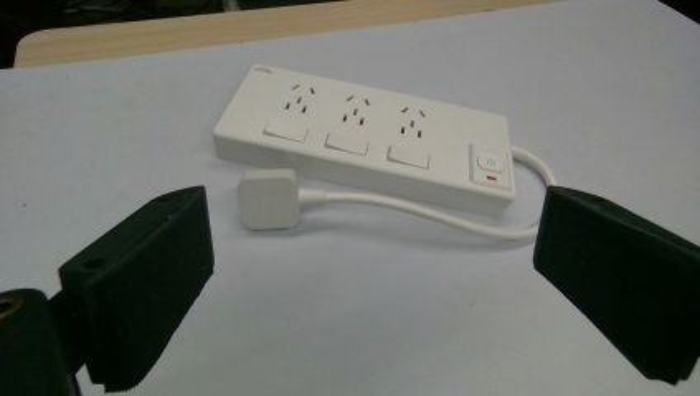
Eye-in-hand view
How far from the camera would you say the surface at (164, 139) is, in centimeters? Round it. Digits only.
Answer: 27
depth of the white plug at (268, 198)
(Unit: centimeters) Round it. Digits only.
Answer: 22
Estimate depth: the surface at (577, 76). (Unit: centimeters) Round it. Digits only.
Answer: 38
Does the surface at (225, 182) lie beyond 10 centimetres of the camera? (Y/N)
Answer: Y.
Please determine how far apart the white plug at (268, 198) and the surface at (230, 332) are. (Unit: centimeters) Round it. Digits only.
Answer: 8
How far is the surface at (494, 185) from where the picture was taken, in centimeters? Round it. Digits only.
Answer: 24
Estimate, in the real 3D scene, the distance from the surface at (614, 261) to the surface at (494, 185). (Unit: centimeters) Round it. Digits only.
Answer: 17
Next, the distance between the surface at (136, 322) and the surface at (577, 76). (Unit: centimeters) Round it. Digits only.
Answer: 45
